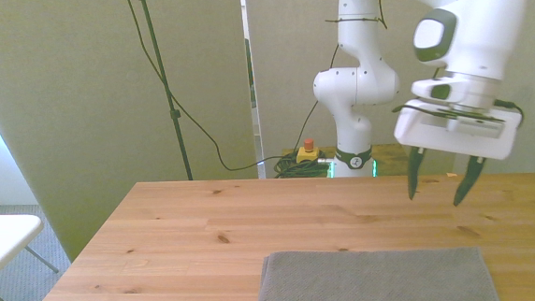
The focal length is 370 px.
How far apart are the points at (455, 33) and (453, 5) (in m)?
0.056
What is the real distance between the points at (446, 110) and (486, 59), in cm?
8.9
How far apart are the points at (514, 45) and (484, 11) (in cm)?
6.7
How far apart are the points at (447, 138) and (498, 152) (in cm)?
9.5
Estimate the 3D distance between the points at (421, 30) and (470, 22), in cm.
9.4
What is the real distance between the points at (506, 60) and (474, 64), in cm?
4.7
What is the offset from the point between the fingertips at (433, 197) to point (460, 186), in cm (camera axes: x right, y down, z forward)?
4.5, -2.0, -1.2
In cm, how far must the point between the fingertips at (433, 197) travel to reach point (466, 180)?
6.2
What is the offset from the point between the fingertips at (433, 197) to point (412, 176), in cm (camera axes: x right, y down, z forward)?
-4.6, -3.7, -2.7
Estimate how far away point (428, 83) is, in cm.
58.6
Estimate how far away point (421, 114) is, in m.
0.602
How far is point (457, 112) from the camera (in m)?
0.595
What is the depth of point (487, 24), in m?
0.535
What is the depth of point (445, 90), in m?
0.574
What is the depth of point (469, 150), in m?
0.628
